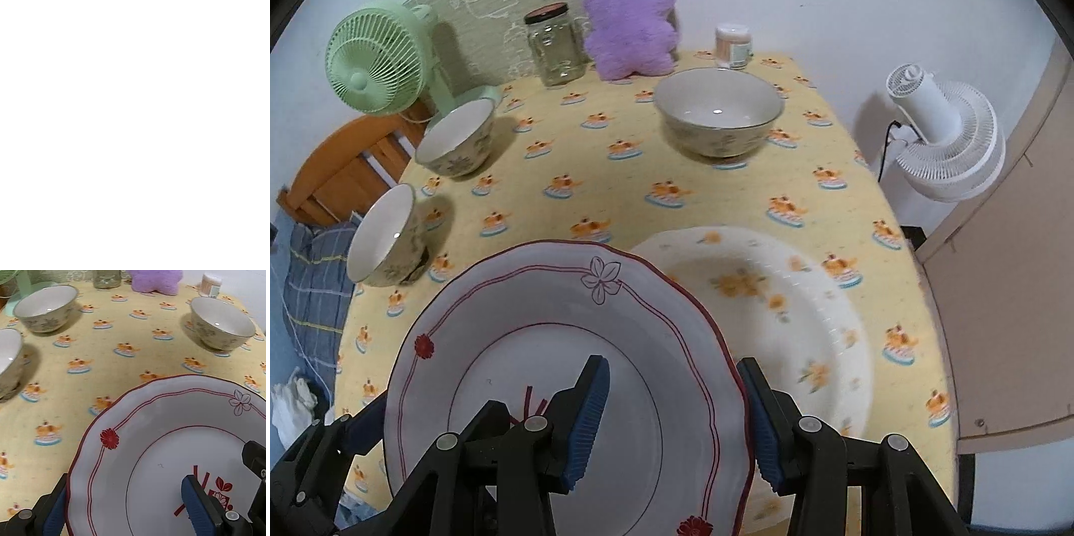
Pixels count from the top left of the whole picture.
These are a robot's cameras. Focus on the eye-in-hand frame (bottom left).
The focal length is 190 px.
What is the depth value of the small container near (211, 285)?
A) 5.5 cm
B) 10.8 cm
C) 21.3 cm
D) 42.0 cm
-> D
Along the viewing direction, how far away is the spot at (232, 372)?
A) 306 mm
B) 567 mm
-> A
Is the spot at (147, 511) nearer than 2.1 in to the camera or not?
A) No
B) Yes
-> A
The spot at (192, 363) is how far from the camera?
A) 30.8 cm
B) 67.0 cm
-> A
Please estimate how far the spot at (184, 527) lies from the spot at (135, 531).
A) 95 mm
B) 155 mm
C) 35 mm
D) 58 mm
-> C
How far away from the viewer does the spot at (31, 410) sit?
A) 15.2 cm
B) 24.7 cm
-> B
